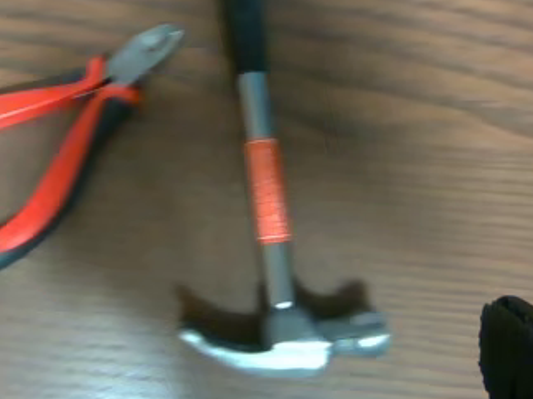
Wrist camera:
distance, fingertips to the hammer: 0.089 m
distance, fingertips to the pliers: 0.116 m
